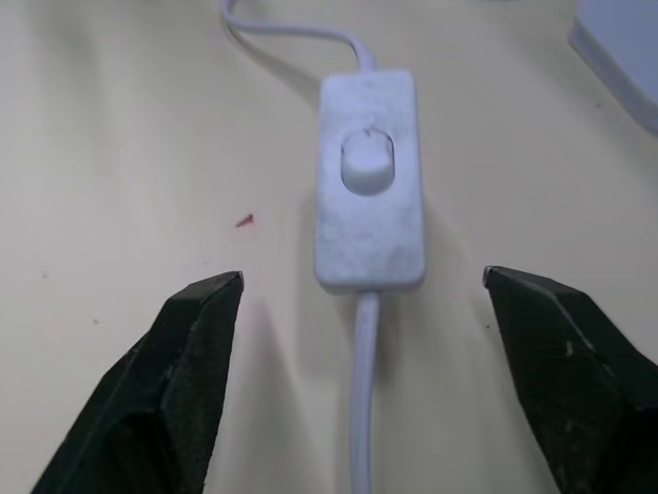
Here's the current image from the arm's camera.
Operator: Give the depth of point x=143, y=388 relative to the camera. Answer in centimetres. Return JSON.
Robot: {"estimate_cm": 6.1}
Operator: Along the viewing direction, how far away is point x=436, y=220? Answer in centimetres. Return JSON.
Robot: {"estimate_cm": 12.8}
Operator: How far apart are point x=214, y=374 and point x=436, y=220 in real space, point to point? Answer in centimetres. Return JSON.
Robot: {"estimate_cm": 8.0}
